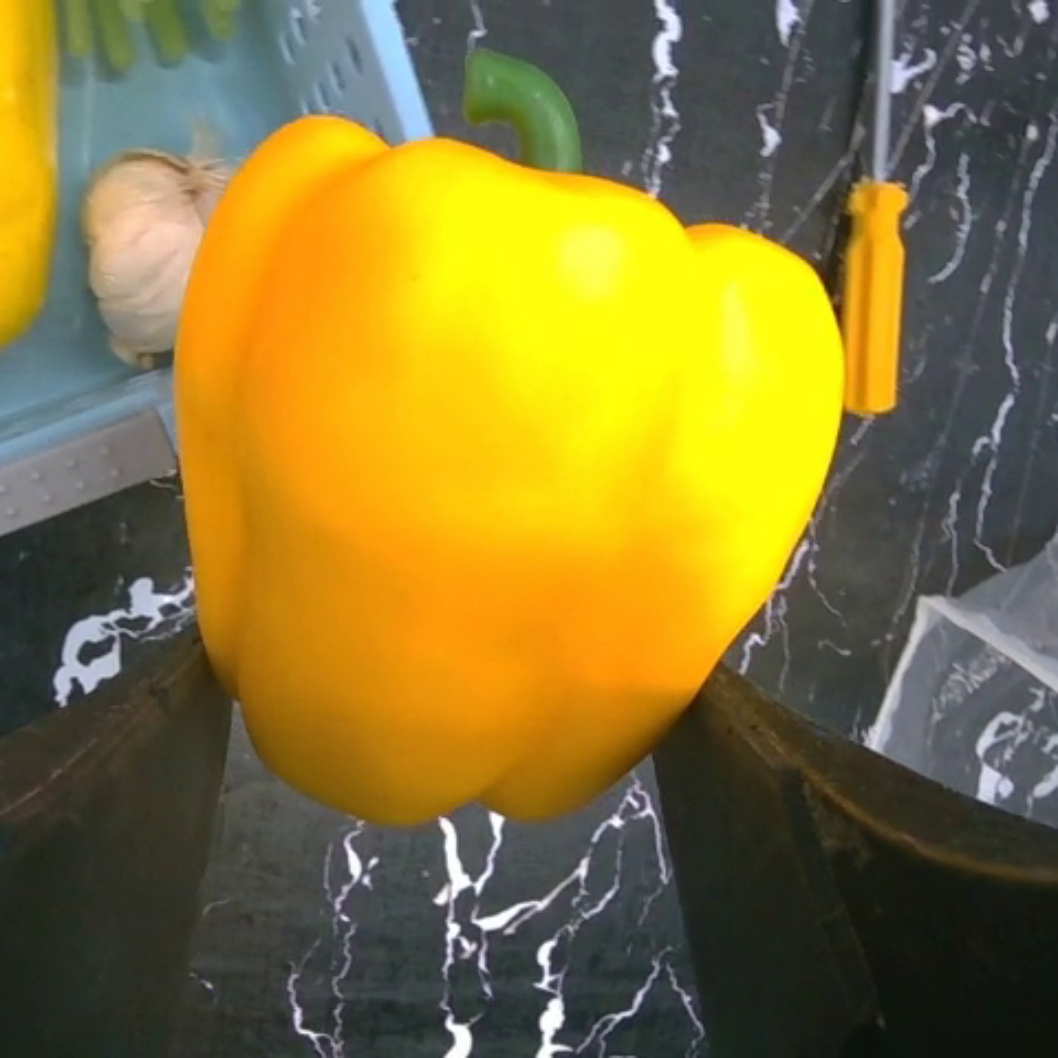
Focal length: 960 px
* **width across the yellow pepper at (508, 463):** 0.074 m.
* **the garlic bulb at (137, 243) camera depth:** 0.203 m.
* **distant one of the yellow pepper at (508, 463), the orange-handled screwdriver at (873, 298):** The orange-handled screwdriver.
